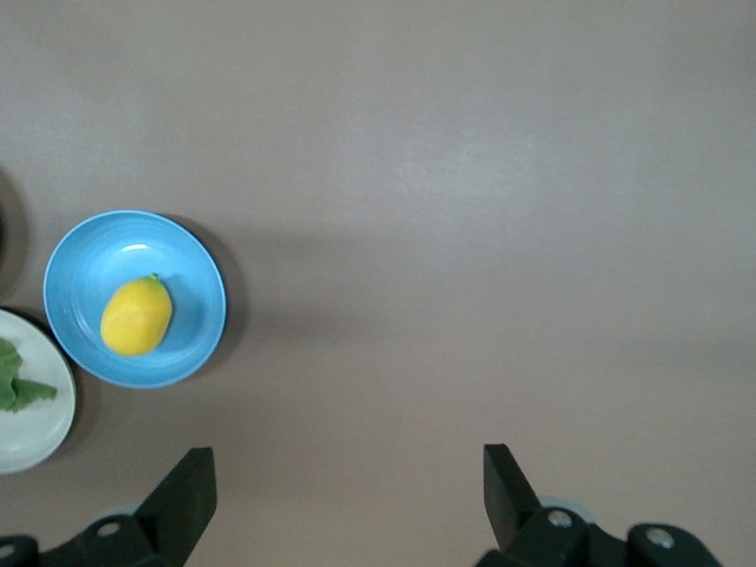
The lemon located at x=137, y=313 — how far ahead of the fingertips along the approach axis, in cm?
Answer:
Around 29.4 centimeters
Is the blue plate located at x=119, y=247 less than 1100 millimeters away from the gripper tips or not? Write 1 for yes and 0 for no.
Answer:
1
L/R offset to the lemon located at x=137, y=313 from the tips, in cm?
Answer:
Left 22.9 centimeters
